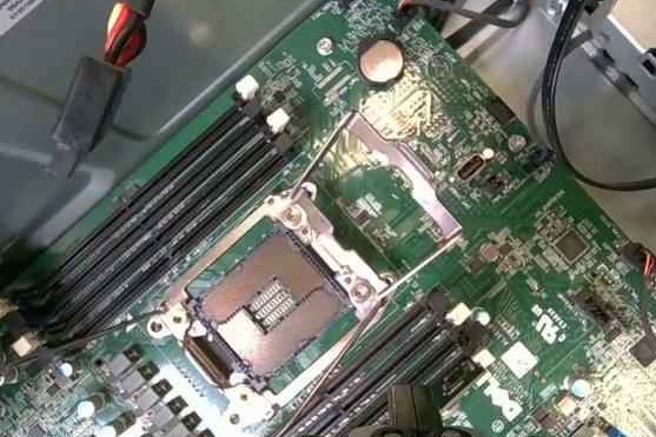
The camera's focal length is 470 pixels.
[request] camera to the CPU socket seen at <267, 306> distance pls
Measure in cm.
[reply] 21.4 centimetres
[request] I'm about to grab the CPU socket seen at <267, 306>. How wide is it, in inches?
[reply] 2.3 inches
